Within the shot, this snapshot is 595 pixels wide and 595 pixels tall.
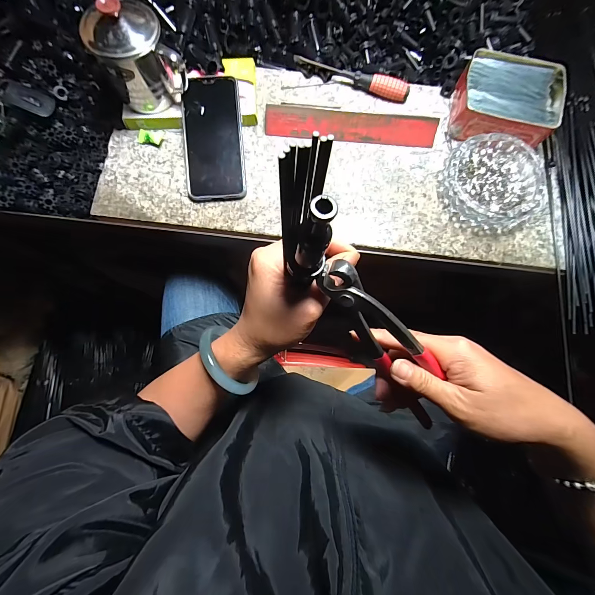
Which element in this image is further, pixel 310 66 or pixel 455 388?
pixel 310 66

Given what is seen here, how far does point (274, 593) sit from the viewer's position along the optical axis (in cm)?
17.3

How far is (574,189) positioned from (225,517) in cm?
54.9

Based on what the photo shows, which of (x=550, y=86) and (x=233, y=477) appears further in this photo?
(x=550, y=86)

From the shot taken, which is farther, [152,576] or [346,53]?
[346,53]

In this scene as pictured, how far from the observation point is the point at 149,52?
0.338m

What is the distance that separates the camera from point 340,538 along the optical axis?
0.203 metres

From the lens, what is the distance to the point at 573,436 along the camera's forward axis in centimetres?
19.4

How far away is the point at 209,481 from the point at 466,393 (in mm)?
190

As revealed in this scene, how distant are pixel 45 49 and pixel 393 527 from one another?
705 millimetres

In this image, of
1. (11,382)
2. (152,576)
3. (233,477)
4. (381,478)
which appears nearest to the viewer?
(152,576)

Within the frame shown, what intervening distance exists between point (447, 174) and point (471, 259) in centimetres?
11.4

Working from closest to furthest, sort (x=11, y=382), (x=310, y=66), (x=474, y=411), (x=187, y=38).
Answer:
(x=474, y=411) < (x=187, y=38) < (x=310, y=66) < (x=11, y=382)

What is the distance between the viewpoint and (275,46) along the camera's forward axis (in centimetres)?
44.8

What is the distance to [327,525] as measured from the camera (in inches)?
8.01

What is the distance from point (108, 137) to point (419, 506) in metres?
0.582

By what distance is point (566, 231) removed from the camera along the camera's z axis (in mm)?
389

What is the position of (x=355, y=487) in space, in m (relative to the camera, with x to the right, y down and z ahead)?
(0.054, 0.176, 0.274)

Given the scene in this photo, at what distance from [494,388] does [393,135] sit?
35.4 centimetres

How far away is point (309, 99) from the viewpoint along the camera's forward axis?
427mm

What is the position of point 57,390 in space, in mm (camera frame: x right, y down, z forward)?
(-809, 312, 991)

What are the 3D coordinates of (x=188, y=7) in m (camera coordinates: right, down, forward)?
(-0.143, -0.378, 0.385)

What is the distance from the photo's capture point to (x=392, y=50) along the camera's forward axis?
45.4 cm
